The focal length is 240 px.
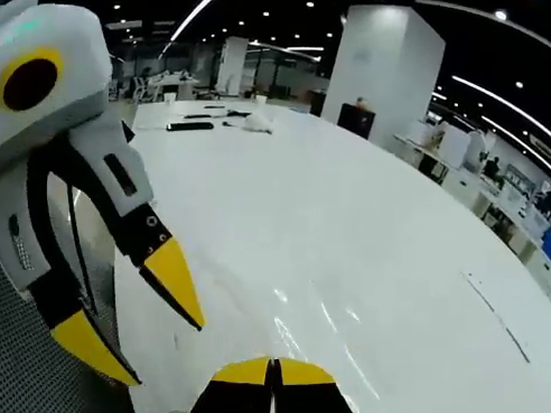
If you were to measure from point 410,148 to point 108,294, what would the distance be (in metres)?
2.979

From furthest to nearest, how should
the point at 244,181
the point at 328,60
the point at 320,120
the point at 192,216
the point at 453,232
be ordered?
1. the point at 328,60
2. the point at 320,120
3. the point at 453,232
4. the point at 244,181
5. the point at 192,216

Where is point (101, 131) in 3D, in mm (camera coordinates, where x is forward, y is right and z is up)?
(92, -87, 42)

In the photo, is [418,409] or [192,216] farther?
[192,216]

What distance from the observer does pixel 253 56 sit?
485.1 cm

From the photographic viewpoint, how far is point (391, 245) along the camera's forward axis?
0.390 metres

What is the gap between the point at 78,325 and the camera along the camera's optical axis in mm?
66

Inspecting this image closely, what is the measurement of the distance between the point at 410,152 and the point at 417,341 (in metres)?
2.773

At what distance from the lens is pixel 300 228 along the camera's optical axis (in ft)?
1.220

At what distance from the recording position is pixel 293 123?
1.133 m

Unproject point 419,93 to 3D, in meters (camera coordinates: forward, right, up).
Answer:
(2.167, 1.654, 1.395)

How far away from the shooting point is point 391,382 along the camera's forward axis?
0.568 ft

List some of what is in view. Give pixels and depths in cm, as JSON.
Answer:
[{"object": "white table", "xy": [382, 236], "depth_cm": 40.9}]

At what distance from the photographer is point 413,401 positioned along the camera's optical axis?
0.498 ft

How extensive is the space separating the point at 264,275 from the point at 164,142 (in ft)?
1.715

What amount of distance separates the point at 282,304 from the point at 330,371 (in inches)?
3.55

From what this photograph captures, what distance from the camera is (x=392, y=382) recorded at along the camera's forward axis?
0.174 m

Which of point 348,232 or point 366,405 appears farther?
point 348,232
